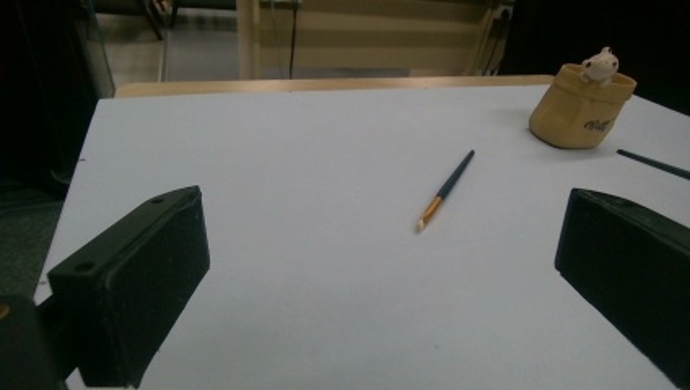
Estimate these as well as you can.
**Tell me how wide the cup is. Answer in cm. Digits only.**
7.8

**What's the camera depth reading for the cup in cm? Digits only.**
37.3

